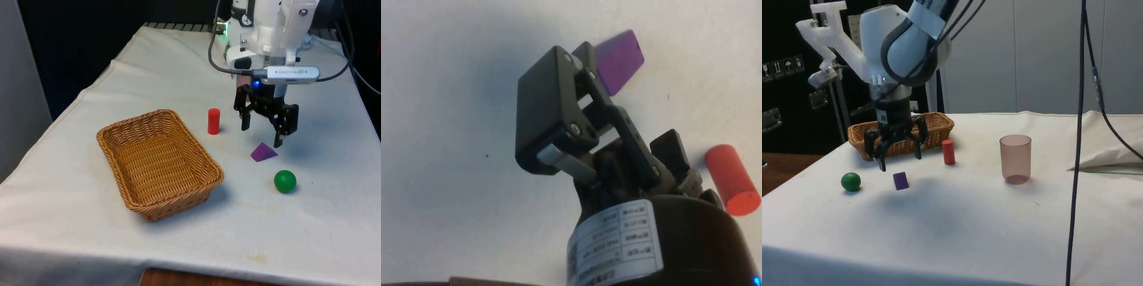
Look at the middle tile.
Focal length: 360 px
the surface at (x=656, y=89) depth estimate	29.1 centimeters.
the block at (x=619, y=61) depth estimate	25.2 centimeters.
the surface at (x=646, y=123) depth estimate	31.2 centimeters.
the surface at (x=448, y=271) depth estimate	44.8 centimeters.
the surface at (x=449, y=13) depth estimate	24.8 centimeters.
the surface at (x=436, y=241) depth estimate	40.8 centimeters.
